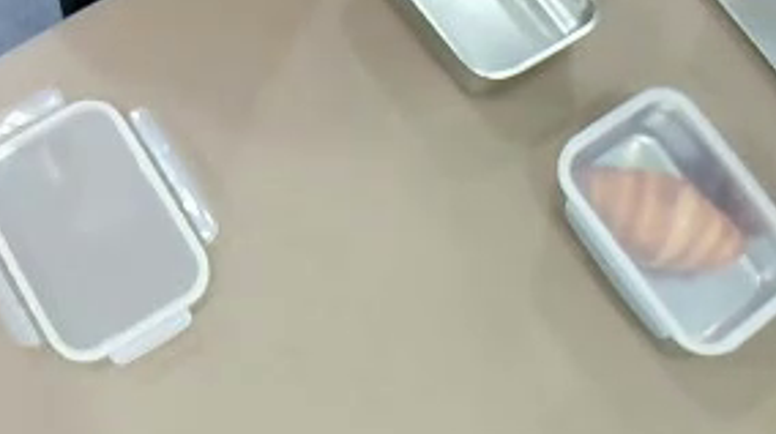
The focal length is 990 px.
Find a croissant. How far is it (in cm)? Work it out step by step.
Location: (662, 219)
Opposite edges: (603, 166), (716, 269)
Size in the image = √((716 − 603)² + (269 − 166)²) = 153 px
Physical size ≈ 12.0 cm
Depth = focal length × physical size ÷ size in the image = 990 × 12.0 ÷ 153 = 77.6 cm
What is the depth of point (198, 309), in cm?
70.4
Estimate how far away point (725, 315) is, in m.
0.738
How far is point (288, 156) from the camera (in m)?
0.742
